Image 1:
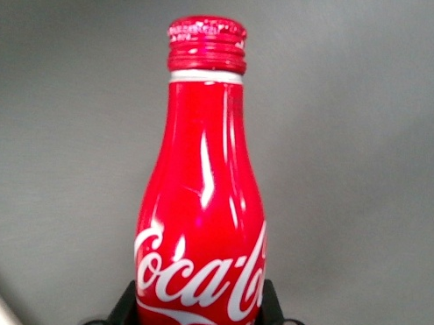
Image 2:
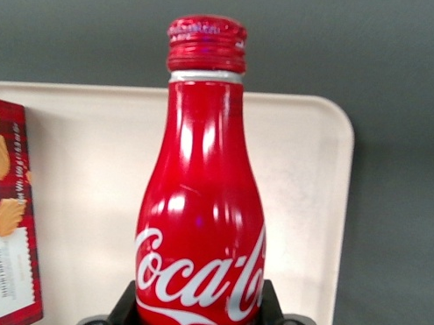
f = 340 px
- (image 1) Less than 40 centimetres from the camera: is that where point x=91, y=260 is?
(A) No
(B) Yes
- B
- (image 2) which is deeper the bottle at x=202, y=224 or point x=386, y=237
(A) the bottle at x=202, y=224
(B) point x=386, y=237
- B
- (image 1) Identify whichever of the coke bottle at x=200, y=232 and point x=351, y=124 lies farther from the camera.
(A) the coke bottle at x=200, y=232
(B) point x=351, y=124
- B
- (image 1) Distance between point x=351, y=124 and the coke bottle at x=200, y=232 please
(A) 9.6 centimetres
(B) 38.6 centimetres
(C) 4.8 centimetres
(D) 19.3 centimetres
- D
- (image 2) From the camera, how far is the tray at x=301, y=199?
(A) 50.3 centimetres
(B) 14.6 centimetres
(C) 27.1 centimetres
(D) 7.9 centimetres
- C
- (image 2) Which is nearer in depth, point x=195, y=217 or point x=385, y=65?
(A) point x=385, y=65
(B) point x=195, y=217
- B
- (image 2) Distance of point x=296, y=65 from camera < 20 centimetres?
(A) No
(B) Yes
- A
